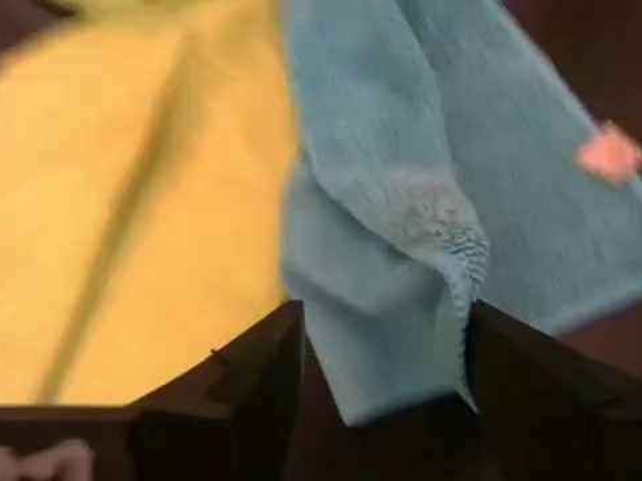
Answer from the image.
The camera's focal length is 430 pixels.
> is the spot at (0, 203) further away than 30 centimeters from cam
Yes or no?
No.
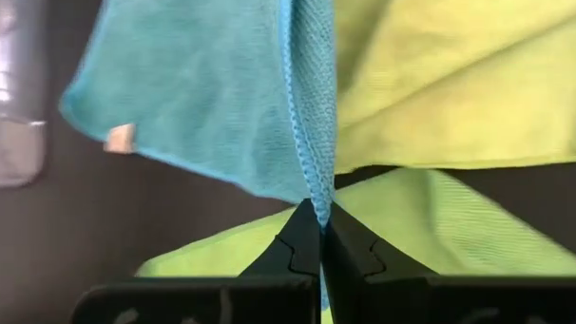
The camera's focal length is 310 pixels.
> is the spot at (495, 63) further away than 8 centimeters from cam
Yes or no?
Yes.
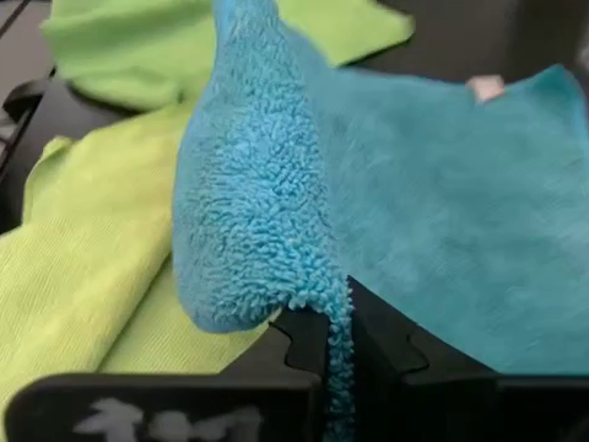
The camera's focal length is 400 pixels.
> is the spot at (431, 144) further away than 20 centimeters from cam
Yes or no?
Yes.
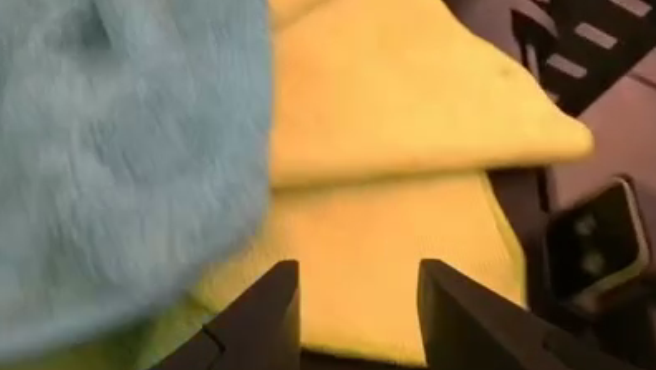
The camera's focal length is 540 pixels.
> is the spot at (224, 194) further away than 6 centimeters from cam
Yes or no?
Yes.
